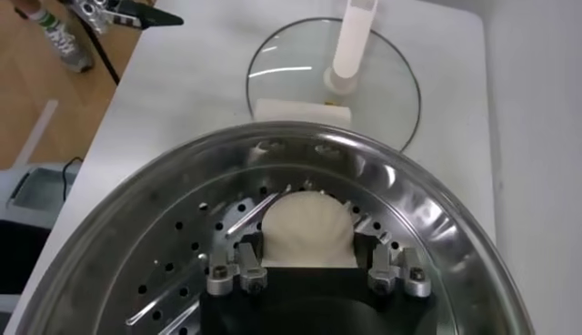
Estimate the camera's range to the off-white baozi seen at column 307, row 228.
9.0 inches.

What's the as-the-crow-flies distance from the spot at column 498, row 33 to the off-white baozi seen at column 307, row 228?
22.0 inches.

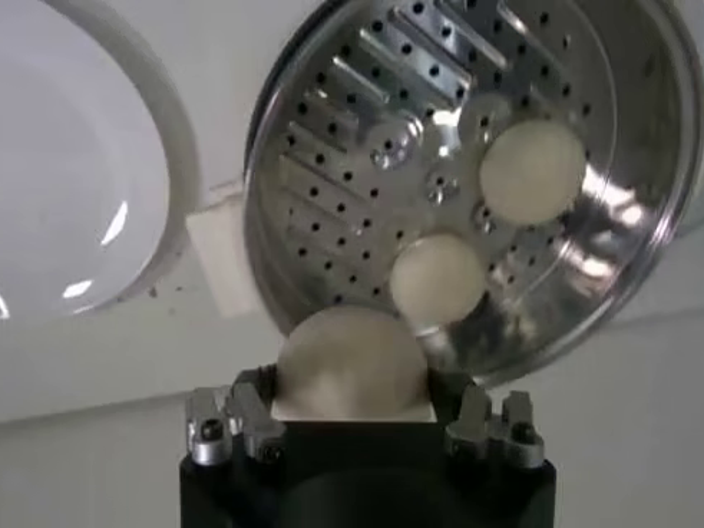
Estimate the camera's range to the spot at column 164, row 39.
15.9 inches.

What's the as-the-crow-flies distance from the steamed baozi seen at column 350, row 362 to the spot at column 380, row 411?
1.0 inches.

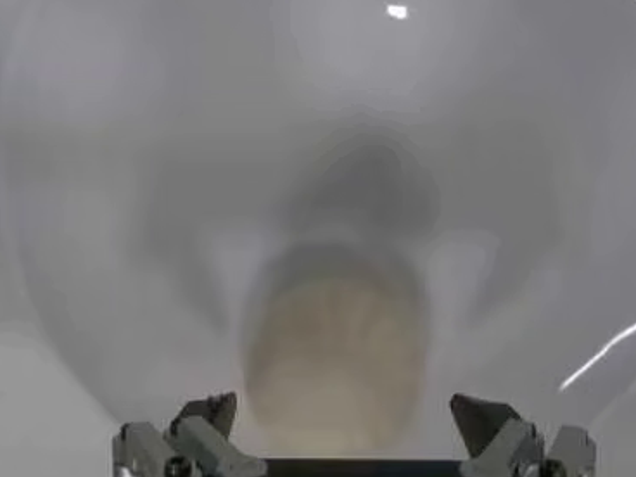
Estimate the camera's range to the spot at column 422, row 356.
10.7 inches.

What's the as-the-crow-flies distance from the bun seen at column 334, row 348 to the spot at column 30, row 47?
7.4 inches.

